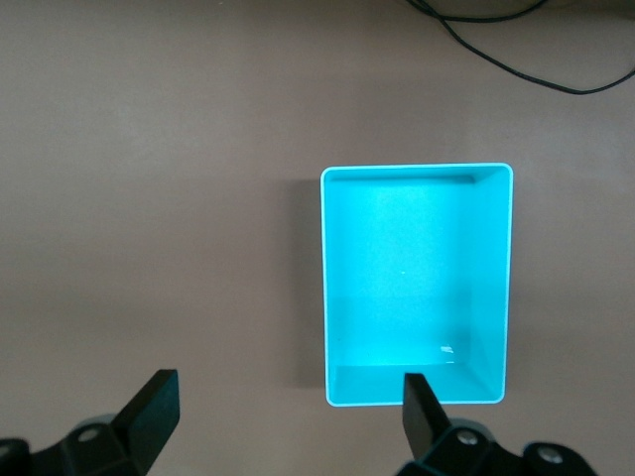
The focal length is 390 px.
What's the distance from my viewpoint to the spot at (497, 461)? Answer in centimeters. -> 10.0 cm from the camera.
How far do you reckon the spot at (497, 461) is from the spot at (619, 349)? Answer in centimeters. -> roughly 66.9 cm
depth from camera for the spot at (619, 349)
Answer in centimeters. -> The spot at (619, 349) sits about 60.1 cm away.
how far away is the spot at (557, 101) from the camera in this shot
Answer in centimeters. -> The depth is 55.8 cm.
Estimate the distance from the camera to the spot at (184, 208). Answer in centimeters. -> I'd estimate 58.0 cm.
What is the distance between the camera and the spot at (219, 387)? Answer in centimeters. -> 61.3 cm.
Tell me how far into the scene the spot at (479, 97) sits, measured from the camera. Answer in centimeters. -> Depth: 55.8 cm.
